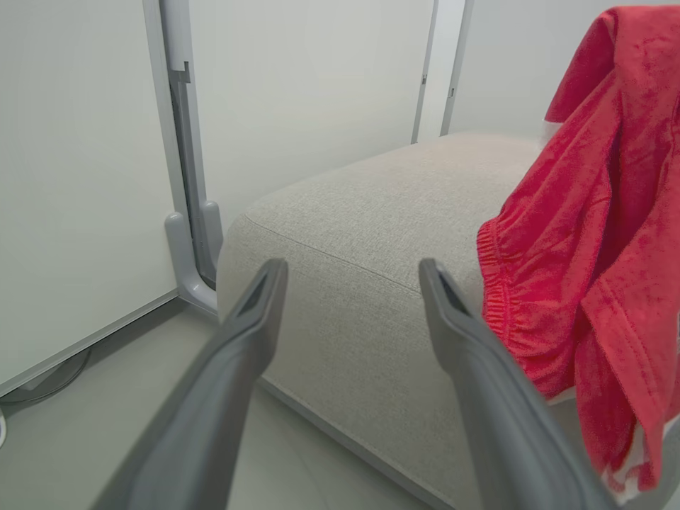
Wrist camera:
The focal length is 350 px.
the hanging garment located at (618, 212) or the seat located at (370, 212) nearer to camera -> Looks like the hanging garment.
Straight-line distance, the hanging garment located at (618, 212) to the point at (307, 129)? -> Around 81.2 centimeters.
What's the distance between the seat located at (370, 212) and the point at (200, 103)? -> Approximately 42.8 centimeters.
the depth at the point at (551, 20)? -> Its depth is about 104.2 centimeters.
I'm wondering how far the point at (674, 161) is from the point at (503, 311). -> That's roughly 12.5 centimeters.
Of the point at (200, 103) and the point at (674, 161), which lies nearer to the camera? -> Closer: the point at (674, 161)
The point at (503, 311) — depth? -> 22.5 centimeters or so.
